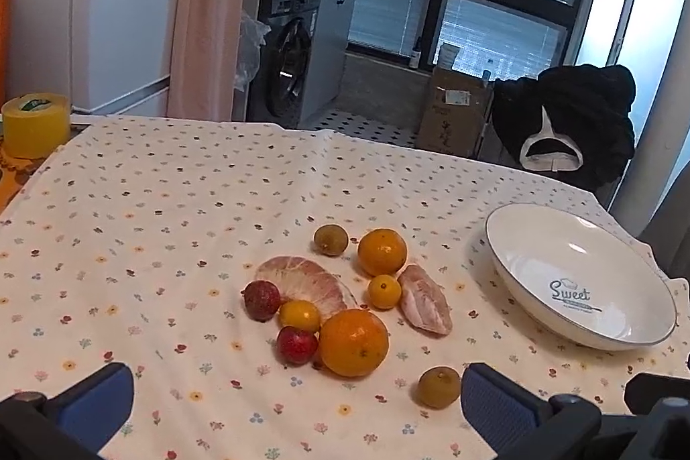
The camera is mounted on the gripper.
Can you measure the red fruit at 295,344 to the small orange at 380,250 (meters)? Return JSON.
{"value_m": 0.123}
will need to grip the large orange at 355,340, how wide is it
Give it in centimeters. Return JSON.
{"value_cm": 4.2}
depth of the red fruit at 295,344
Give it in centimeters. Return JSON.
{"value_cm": 30.4}
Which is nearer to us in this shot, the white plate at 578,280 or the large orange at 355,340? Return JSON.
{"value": "large orange"}
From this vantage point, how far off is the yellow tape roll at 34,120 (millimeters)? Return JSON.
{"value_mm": 465}
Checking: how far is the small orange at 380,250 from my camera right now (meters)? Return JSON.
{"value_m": 0.390}
